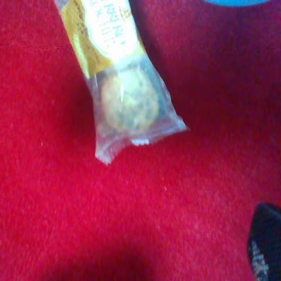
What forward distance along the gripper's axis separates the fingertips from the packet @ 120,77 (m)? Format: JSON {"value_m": 0.080}
